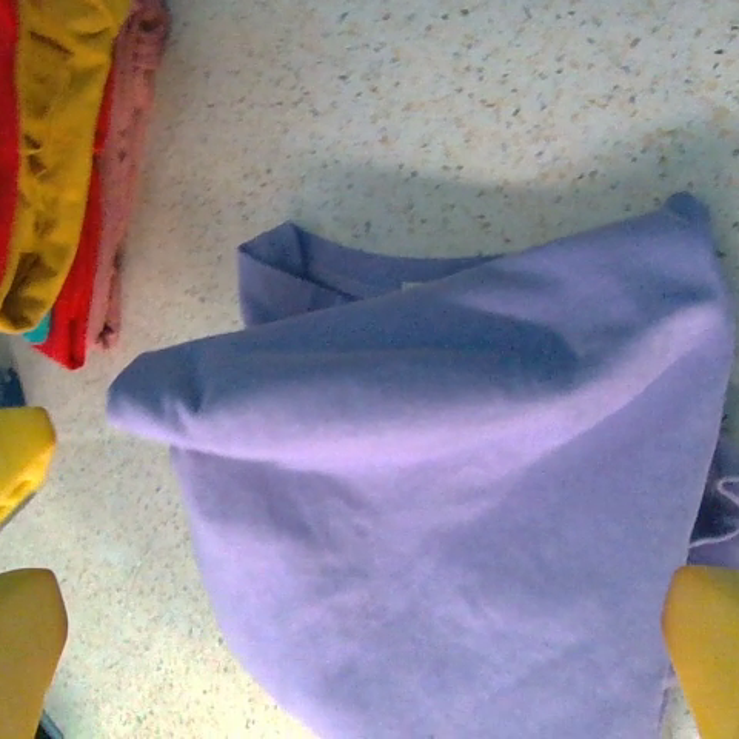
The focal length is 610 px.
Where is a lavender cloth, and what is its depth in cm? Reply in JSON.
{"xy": [445, 481], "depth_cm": 20.2}
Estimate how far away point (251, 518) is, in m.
0.224
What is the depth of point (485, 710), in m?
0.200
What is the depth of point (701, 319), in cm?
15.5
